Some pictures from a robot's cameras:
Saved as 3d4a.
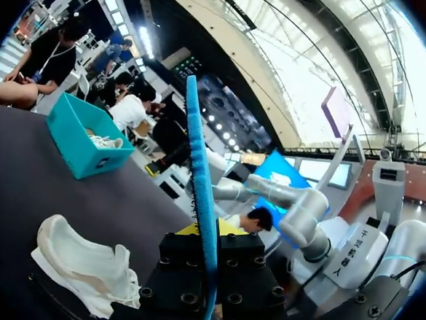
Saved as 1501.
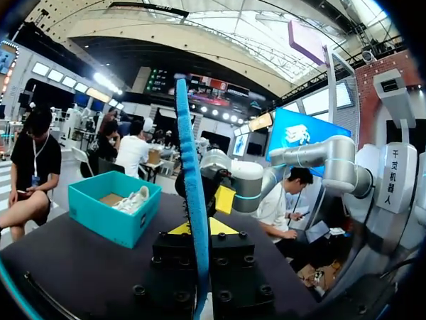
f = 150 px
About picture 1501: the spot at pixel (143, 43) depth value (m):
4.19
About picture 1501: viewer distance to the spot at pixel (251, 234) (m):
0.74
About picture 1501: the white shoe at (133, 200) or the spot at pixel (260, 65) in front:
white shoe at (133, 200)
